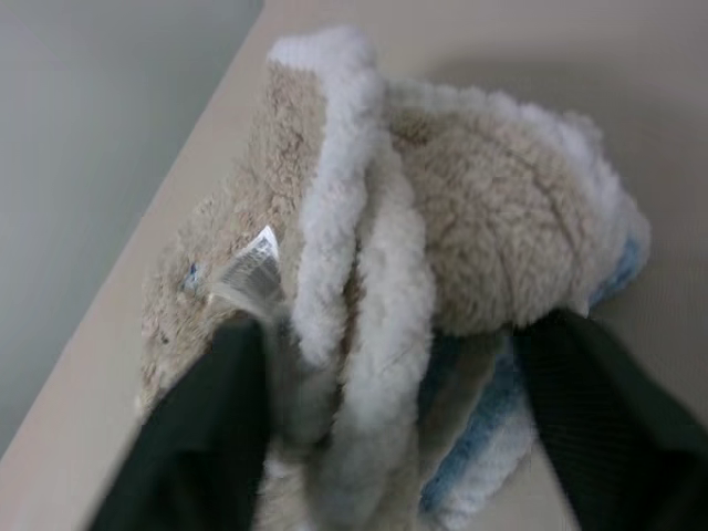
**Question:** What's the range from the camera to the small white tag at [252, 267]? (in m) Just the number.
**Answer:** 0.12

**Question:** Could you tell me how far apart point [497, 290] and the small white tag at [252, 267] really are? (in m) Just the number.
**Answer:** 0.07

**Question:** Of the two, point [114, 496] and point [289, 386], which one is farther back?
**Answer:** point [289, 386]

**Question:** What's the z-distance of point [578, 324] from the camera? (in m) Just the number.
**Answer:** 0.07

